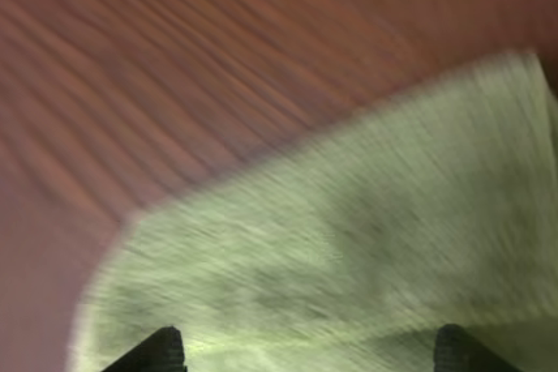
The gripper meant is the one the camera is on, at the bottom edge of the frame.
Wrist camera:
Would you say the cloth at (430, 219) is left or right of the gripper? right
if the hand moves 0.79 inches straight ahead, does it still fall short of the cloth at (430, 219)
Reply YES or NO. YES
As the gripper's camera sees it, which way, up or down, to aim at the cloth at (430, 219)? up
